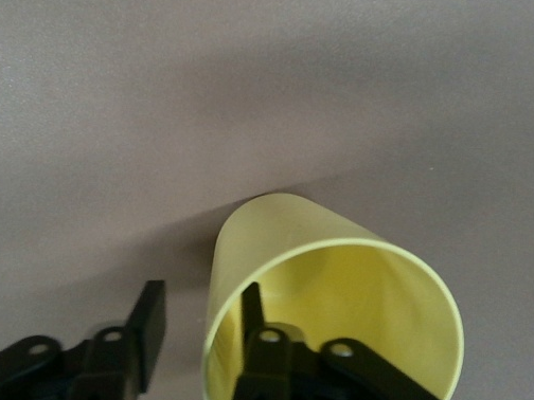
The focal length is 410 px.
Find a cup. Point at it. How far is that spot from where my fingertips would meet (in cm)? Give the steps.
Where the fingertips would meet: at (201, 321), depth ≈ 16.4 cm
Cup: at (335, 280), depth ≈ 18.1 cm
Ahead = object depth − fingertip depth = 18.1 − 16.4 = 1.7 cm
Right of the fingertips ≈ 5.8 cm
Down from the fingertips ≈ -1.2 cm
Straight-line distance = √(ahead² + right² + down²) = √(1.7² + 5.8² + (-1.2)²) = 6.2 cm
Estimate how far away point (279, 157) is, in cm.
18.8
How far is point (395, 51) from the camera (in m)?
0.182
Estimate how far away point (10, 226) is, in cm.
18.3
